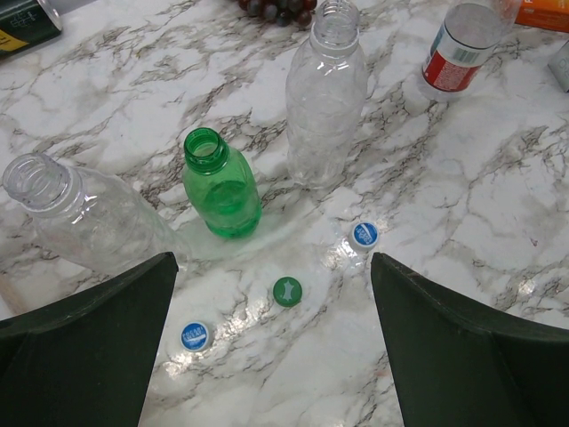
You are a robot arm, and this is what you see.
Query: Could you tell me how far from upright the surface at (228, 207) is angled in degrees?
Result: 10°
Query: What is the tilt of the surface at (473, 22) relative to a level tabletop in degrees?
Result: 14°
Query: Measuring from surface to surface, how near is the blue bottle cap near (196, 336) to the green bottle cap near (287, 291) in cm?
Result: 7.1cm
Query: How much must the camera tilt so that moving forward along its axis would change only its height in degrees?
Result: 20°
